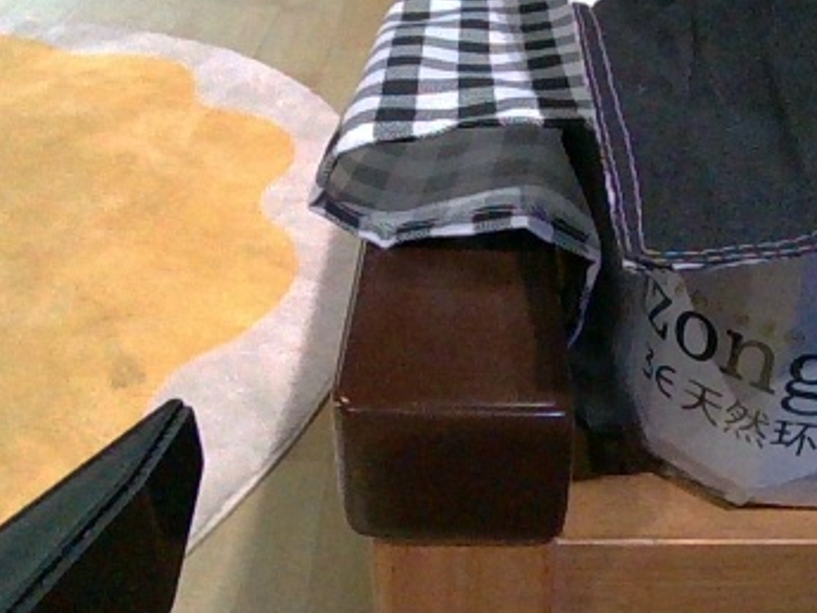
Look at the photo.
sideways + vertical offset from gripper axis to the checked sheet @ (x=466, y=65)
15 mm left, 28 mm down
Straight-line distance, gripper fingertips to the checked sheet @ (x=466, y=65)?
201 mm
